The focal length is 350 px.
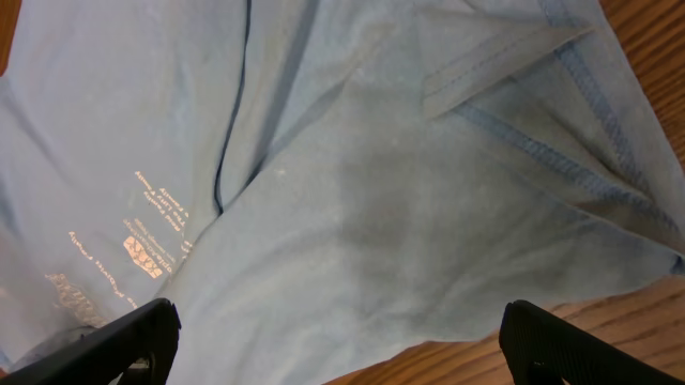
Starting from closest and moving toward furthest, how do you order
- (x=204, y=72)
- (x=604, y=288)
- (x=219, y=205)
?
(x=604, y=288)
(x=204, y=72)
(x=219, y=205)

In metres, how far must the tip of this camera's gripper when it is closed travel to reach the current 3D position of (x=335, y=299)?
0.127

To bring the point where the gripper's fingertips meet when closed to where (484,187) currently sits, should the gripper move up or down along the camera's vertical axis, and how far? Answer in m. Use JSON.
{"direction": "up", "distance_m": 0.036}

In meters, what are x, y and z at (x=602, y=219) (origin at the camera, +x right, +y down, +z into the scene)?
(0.112, 0.012, 0.147)

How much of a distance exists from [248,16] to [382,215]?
0.406 feet

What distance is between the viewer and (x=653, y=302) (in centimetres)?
15.0

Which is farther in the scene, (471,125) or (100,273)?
(100,273)

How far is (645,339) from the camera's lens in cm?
15.6

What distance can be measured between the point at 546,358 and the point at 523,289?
4.12 inches

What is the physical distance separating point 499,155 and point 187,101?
6.91 inches

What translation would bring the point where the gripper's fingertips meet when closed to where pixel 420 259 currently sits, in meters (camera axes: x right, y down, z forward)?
(0.043, 0.002, 0.091)

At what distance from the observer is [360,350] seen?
0.224m

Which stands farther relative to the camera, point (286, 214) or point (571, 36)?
point (286, 214)

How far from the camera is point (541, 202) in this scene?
6.05 inches

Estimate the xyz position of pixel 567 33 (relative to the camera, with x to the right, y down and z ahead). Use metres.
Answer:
(0.087, -0.060, 0.130)

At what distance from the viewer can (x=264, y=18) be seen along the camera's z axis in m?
0.173

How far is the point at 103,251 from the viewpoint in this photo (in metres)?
0.295

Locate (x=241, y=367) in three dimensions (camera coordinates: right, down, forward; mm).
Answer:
(-78, 140, 275)

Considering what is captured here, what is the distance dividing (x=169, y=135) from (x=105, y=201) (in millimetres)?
99

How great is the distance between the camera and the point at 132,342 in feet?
0.245

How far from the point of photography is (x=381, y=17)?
0.153 m

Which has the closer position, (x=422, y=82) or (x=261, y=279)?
(x=422, y=82)

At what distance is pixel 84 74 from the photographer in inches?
9.18

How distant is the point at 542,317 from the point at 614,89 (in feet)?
0.339

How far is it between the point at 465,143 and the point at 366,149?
47 millimetres

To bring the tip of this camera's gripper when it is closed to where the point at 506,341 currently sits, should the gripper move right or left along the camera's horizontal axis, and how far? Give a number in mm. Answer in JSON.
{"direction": "right", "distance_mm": 46}

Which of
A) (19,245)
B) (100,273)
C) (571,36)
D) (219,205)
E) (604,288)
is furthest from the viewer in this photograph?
(19,245)
